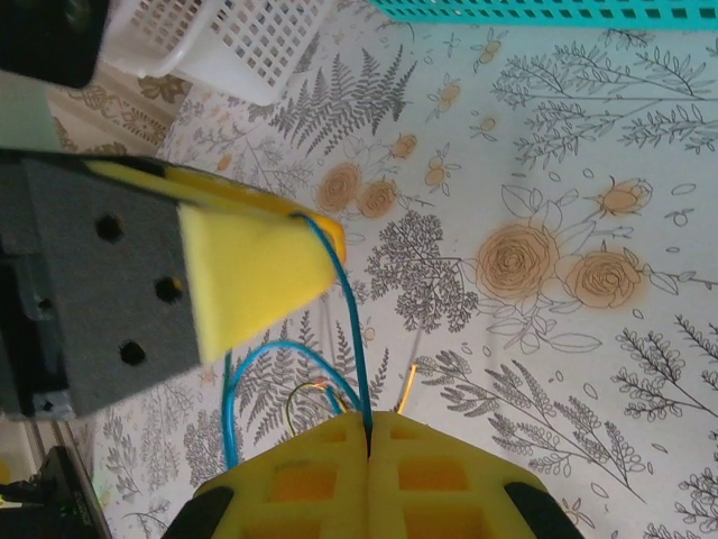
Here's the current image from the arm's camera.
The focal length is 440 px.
more remote of pixel (x=518, y=368) and pixel (x=559, y=81) ... pixel (x=559, y=81)
pixel (x=690, y=46) depth estimate ... 20.0 cm
depth reading for pixel (x=392, y=264) ... 26.4 cm
closer to viewer pixel (x=257, y=180) vs pixel (x=33, y=210) ... pixel (x=33, y=210)
pixel (x=518, y=39) depth ... 26.2 cm
3D dist pixel (x=559, y=81) to pixel (x=518, y=39) ... 4.7 cm
